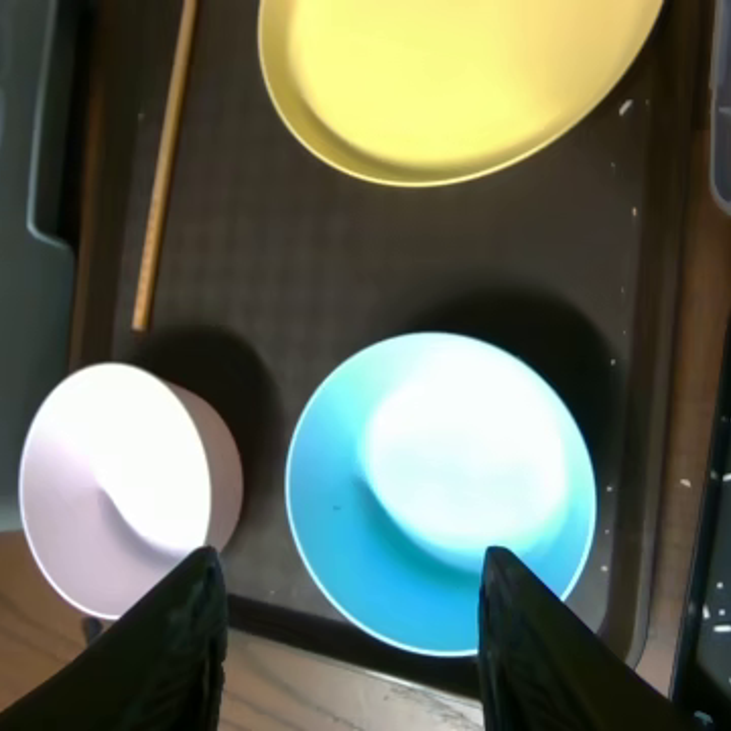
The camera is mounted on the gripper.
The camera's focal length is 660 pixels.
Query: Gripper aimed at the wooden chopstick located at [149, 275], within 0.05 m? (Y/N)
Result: N.
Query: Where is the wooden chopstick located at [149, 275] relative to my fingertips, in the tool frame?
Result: Left by 0.108 m, down by 0.035 m, forward by 0.276 m.
